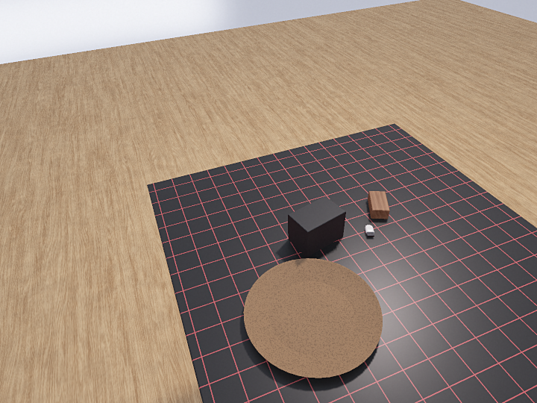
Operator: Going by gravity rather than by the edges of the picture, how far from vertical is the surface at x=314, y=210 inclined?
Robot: 90°.
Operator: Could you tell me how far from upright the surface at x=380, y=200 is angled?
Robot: 90°.
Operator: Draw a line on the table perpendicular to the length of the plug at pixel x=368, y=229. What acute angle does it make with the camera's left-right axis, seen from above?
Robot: 4°.
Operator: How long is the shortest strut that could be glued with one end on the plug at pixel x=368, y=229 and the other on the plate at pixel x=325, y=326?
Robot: 108 millimeters.
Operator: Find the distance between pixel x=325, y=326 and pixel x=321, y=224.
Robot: 186 millimeters.
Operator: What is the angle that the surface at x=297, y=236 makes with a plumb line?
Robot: 0°.
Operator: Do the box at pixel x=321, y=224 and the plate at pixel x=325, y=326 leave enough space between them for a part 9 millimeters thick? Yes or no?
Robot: Yes.
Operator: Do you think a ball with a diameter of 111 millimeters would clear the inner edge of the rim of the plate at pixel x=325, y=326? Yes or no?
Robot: Yes.
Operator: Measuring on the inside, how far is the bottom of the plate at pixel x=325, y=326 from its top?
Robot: 14 millimeters.
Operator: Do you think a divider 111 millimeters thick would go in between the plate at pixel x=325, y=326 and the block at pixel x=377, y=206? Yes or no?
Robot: Yes.
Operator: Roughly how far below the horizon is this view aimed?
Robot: 40°.
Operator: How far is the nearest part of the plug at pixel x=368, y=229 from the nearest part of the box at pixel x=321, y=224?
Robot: 48 millimeters.
